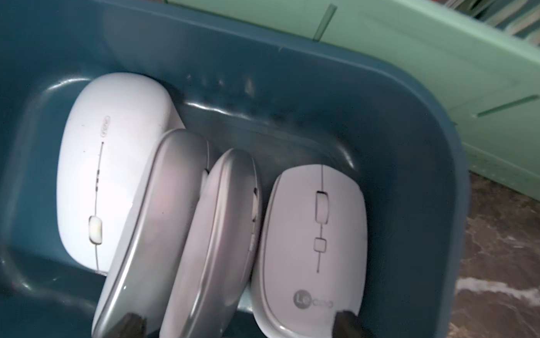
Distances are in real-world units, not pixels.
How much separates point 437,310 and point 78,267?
0.189m

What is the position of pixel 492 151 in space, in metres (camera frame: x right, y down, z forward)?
(0.117, -0.008, 0.157)

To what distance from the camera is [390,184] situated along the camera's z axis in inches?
5.91

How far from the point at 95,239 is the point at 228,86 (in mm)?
108

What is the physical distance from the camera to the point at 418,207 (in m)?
0.130

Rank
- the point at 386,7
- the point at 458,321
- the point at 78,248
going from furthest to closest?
the point at 458,321 → the point at 78,248 → the point at 386,7

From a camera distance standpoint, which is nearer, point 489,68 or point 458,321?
point 489,68

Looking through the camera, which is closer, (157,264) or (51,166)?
(157,264)

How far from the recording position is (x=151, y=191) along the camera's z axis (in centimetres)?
10.9

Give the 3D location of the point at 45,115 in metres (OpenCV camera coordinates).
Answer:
(-0.144, -0.032, 0.148)

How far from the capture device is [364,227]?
14.9 cm

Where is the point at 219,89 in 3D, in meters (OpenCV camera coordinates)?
(-0.030, -0.043, 0.150)

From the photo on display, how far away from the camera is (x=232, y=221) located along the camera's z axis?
0.384 ft

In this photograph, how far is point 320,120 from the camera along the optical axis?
162mm

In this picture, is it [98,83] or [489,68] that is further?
[98,83]

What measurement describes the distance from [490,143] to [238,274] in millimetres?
144

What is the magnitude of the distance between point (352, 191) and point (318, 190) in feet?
0.061

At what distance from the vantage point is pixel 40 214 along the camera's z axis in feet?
0.469

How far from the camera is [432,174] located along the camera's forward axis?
124 mm

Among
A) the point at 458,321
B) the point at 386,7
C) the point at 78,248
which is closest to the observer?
the point at 386,7

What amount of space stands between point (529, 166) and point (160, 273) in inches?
7.76

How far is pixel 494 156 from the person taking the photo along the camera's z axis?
0.532 ft

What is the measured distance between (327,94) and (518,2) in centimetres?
9.0
